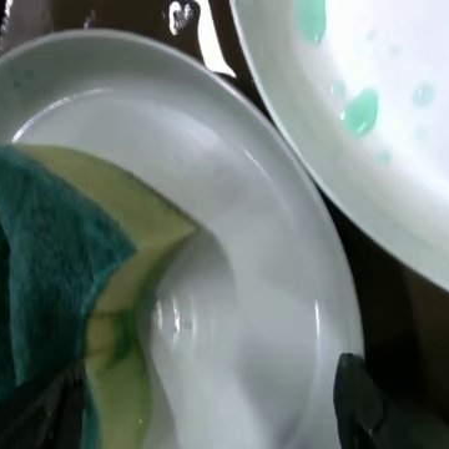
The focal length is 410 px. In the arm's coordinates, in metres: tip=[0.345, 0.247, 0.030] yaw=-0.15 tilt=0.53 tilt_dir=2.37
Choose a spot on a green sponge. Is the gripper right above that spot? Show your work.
Green sponge: at (76, 232)
Where the gripper would land: (259, 320)
Error right in the picture ≈ -0.043 m
Error up in the picture ≈ 0.029 m
Picture right, in the arm's axes = (cos(yaw), sin(yaw)) = (cos(-0.15), sin(-0.15)) = (0.989, -0.149)
Picture up, in the arm's axes = (-sin(yaw), cos(yaw)) = (0.149, 0.989)
Move = error right × picture right + error up × picture up = -0.043 × (0.989, -0.149) + 0.029 × (0.149, 0.989) = (-0.038, 0.035) m
Target = tip + move = (0.345, 0.247) + (-0.038, 0.035) = (0.307, 0.282) m
Length of the move = √((-0.038)² + 0.035²) = 0.052 m
Lined up (within 0.02 m)? 0.052 ≥ 0.02, so no
